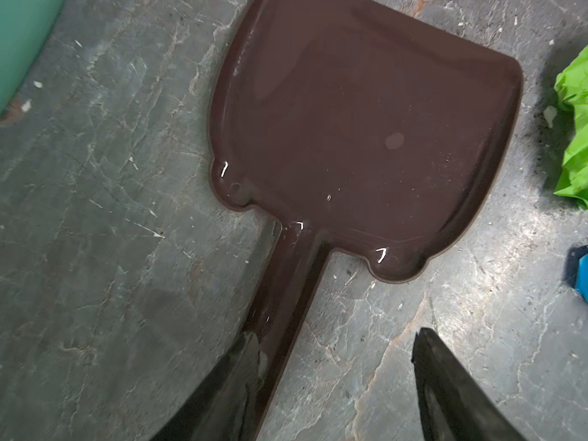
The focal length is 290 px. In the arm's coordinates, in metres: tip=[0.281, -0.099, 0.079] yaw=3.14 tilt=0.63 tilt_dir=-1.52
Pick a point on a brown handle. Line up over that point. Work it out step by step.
Brown handle: pixel (292, 273)
Where the gripper would land: (338, 306)
Gap right in the picture ≈ -0.026 m
Gap up in the picture ≈ 0.017 m
Picture right, in the arm's axes = (cos(yaw), sin(yaw)) = (cos(3.14), sin(3.14)) = (-1.000, 0.002)
Picture up, in the arm's axes = (-sin(yaw), cos(yaw)) = (-0.002, -1.000)
Move = gap right × picture right + gap up × picture up = -0.026 × (-1.000, 0.002) + 0.017 × (-0.002, -1.000) = (0.026, -0.017) m
Target = tip + move = (0.281, -0.099) + (0.026, -0.017) = (0.307, -0.116) m
Distance to move = √(0.026² + (-0.017)²) = 0.031 m
Lined up before the move (within 0.02 m)? 0.031 ≥ 0.02, so no
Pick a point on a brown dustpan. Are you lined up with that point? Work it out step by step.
Brown dustpan: pixel (363, 109)
Where the gripper would land: (338, 306)
Gap right in the picture ≈ 0.017 m
Gap up in the picture ≈ 0.108 m
Picture right, in the arm's axes = (cos(yaw), sin(yaw)) = (cos(3.14), sin(3.14)) = (-1.000, 0.002)
Picture up, in the arm's axes = (-sin(yaw), cos(yaw)) = (-0.002, -1.000)
Move = gap right × picture right + gap up × picture up = 0.017 × (-1.000, 0.002) + 0.108 × (-0.002, -1.000) = (-0.017, -0.108) m
Target = tip + move = (0.281, -0.099) + (-0.017, -0.108) = (0.264, -0.207) m
Distance to move = √((-0.017)² + (-0.108)²) = 0.109 m
Lined up (within 0.02 m)? 0.109 ≥ 0.02, so no
